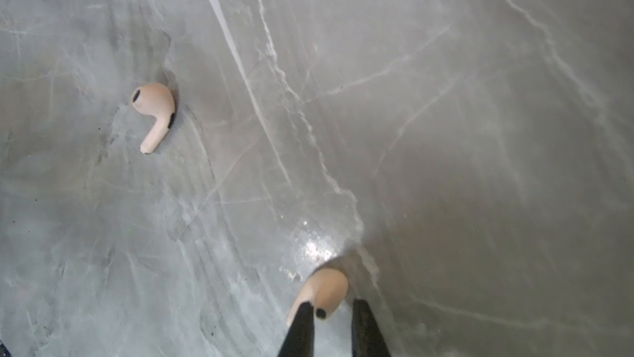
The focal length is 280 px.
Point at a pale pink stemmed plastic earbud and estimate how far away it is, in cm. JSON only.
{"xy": [153, 100], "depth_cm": 12.6}
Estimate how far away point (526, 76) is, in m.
0.09
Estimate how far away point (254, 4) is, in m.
0.12
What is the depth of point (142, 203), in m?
0.14
